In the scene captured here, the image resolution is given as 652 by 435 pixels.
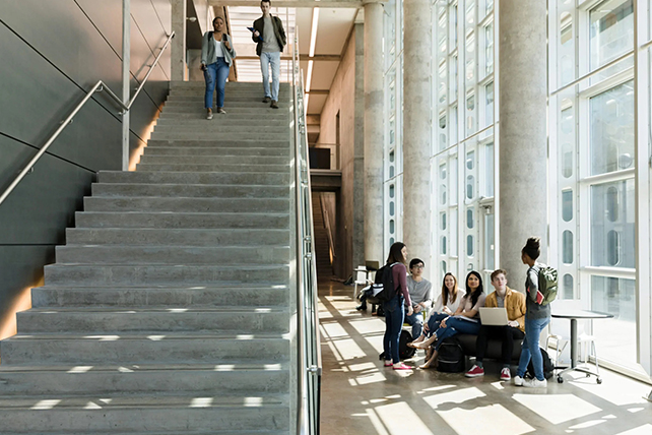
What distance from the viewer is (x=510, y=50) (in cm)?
750

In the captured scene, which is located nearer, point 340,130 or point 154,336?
point 154,336

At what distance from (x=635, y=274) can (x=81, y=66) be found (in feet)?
19.1

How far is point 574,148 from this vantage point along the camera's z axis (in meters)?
8.02

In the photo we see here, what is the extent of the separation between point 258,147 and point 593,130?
427cm

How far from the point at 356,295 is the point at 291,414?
39.8ft

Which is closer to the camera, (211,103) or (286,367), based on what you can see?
(286,367)

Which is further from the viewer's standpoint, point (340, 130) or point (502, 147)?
point (340, 130)

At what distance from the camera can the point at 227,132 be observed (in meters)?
8.65

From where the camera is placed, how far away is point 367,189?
59.4 feet

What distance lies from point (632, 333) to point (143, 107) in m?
6.84

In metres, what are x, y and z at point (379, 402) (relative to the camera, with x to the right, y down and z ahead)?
(0.51, 1.77, 5.84)

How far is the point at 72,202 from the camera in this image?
18.7 ft

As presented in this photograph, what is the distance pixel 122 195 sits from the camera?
20.6ft

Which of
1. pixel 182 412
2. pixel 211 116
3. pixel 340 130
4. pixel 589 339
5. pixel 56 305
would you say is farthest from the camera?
pixel 340 130

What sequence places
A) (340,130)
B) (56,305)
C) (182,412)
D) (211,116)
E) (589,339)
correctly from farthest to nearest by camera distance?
(340,130)
(211,116)
(589,339)
(56,305)
(182,412)

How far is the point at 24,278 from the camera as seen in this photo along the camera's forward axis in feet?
15.2

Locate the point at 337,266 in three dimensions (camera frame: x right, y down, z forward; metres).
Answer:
(0.47, 2.00, 24.82)

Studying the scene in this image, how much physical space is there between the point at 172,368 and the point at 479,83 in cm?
862

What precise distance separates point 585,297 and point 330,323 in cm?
494

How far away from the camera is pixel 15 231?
4.48 metres

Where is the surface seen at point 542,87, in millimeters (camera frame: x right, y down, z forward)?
(2636, -1573, 7455)

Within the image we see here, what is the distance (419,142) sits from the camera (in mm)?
12211
